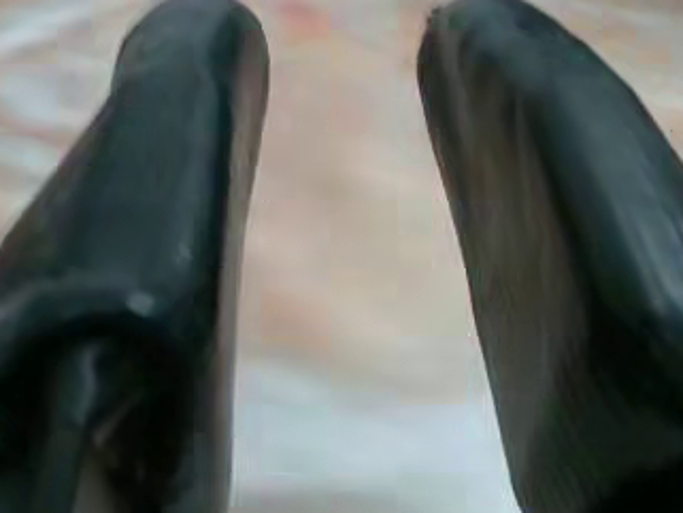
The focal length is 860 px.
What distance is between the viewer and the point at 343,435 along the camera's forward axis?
0.208 meters

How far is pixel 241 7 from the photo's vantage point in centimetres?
9.4

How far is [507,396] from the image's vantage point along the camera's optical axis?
0.086 metres

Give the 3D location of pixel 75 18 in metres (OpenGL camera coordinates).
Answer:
(-0.120, 0.107, -0.376)

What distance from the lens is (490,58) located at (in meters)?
0.082

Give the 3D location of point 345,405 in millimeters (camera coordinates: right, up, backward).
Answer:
(1, -35, -214)

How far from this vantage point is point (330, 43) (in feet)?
1.202

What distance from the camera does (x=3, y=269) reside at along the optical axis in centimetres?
7.7

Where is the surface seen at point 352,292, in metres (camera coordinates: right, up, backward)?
(0.003, -0.010, -0.245)

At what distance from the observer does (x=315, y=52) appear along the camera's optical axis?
0.360 m

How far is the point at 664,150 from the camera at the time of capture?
71 mm

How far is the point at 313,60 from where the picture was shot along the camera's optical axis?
0.354 meters
